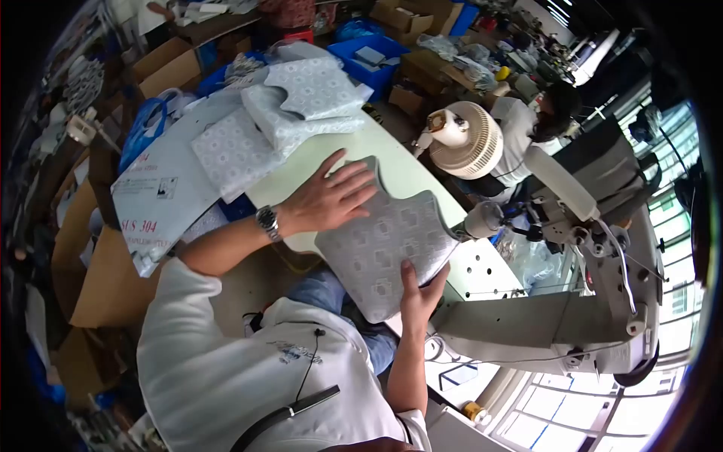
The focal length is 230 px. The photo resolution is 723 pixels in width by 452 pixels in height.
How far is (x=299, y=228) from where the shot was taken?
1.215 feet

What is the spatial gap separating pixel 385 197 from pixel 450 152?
1.823 ft

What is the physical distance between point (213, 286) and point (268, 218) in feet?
0.473

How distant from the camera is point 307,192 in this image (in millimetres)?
363

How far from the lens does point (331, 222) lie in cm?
36.9

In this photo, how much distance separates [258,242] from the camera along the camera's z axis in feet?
1.199

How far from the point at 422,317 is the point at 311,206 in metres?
0.265

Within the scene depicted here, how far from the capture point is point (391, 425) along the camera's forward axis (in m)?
0.243

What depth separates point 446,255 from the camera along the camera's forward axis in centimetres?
37.3

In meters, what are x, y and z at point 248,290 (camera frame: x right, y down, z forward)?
(-0.695, 0.378, 1.346)

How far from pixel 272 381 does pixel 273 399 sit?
0.028 metres

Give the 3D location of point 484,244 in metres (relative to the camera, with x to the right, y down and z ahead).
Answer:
(0.504, 0.046, 0.814)

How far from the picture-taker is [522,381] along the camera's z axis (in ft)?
1.821

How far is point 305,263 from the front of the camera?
1.079 meters

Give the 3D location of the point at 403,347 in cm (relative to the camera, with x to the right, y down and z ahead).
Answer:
(8.8, 21.6, 38.9)

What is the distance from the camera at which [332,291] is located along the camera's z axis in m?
0.720
